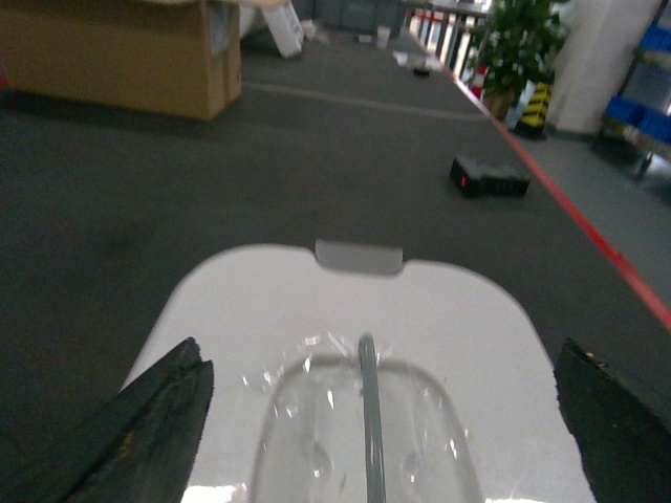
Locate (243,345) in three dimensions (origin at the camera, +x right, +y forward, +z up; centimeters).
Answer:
(-5.4, 23.0, -4.6)

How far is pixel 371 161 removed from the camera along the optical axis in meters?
0.897

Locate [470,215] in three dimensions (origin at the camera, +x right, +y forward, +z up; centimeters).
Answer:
(22.7, 75.2, 8.2)

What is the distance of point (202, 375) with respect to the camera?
95 mm

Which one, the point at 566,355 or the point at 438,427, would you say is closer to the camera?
the point at 566,355

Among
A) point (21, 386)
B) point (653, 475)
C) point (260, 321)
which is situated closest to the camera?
point (653, 475)

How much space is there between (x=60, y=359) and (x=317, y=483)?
33.3 centimetres

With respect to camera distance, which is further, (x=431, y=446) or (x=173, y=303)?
(x=173, y=303)

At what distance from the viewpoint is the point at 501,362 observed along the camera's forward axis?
24.5 centimetres

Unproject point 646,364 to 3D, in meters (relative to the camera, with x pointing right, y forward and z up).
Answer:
(0.359, 0.494, -0.122)

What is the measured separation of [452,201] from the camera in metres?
0.788

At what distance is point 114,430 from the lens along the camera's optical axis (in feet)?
0.227

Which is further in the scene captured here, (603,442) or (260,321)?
(260,321)

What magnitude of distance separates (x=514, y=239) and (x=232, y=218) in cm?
45.7

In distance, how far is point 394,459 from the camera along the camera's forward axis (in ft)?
0.625

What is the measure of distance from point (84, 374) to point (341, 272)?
27.0 centimetres

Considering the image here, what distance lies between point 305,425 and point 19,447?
10.68 inches

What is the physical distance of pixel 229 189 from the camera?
715 millimetres

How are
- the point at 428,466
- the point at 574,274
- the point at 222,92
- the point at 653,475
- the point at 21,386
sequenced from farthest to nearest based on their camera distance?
the point at 222,92, the point at 574,274, the point at 21,386, the point at 428,466, the point at 653,475

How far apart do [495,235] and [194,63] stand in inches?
27.82

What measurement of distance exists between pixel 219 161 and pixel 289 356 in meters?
0.654

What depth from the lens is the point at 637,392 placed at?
7.9 cm

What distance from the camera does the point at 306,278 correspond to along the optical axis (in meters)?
0.283
